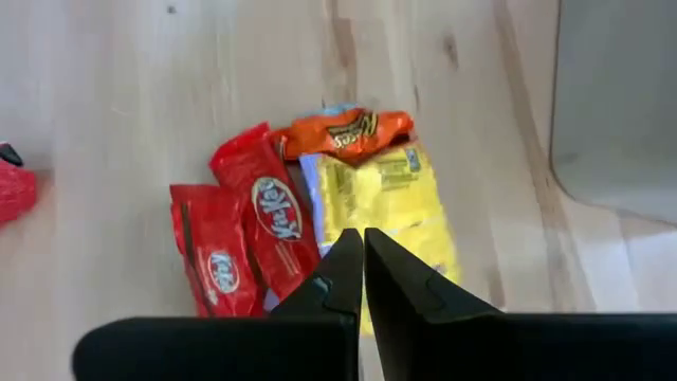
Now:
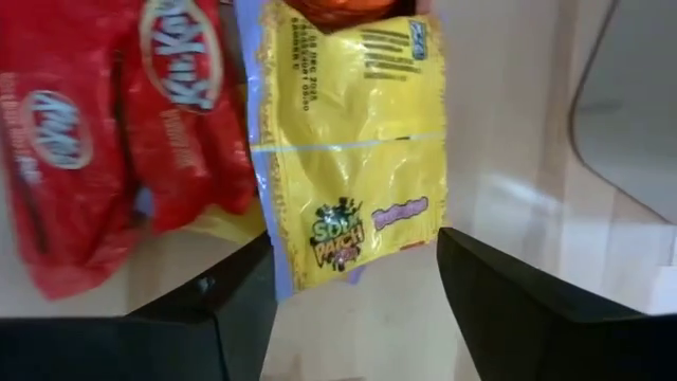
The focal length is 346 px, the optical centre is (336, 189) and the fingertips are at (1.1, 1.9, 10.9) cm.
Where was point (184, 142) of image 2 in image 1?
[289, 260]
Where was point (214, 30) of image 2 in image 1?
[292, 192]
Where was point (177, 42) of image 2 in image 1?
[274, 204]
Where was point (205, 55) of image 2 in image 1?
[291, 207]
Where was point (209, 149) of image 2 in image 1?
[305, 261]
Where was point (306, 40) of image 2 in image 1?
[344, 175]
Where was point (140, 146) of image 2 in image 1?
[265, 269]
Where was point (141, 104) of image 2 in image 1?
[261, 243]
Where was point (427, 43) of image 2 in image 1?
[419, 161]
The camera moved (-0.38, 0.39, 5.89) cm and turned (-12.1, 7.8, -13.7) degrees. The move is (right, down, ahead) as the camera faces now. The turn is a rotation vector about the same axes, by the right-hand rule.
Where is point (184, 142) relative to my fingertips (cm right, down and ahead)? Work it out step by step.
Same point in image 1: (289, 260)
Lens distortion: small
With the camera's turn undone = (289, 260) rotated by (12.1, -7.8, 13.7) degrees = (234, 169)
Parallax in x = 234 - 184 = 50 px
Pixels from centre = 234 - 336 = -102 px
Depth = (focal length * move right - pixels from centre * move ahead) / parallax = (346 * (-0.38) - (-102) * 5.89) / 50 = (-131.48 - (-600.78)) / 50 = 469.3 / 50 = 9.4 cm
Right of the camera = (x - centre x) * depth / focal length = (184 - 336) * 9.4 / 346 = -4.1 cm
Down from the camera = (y - centre y) * depth / focal length = (142 - 189) * 9.4 / 346 = -1.3 cm
From the fingertips = (right, down, depth) - fingertips = (-4.1, -1.3, 9.4) - (1.1, 1.9, 10.9) = (-5.2, -3.2, -1.5) cm
Between the fingers? no
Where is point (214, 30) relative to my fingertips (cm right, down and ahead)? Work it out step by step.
Same point in image 1: (292, 192)
Lens distortion: small
With the camera's turn undone = (292, 192) rotated by (12.1, -7.8, 13.7) degrees = (251, 101)
Parallax in y = 101 - 30 = 71 px
Pixels from centre = 101 - 189 = -88 px
Depth = (focal length * move down - pixels from centre * move ahead) / parallax = (346 * 0.39 - (-88) * 5.89) / 71 = (134.94 - (-518.32)) / 71 = 653.26 / 71 = 9.2 cm
Right of the camera = (x - centre x) * depth / focal length = (214 - 336) * 9.2 / 346 = -3.2 cm
Down from the camera = (y - centre y) * depth / focal length = (30 - 189) * 9.2 / 346 = -4.2 cm
From the fingertips = (right, down, depth) - fingertips = (-3.2, -4.2, 9.2) - (1.1, 1.9, 10.9) = (-4.3, -6.1, -1.7) cm
Between the fingers? no
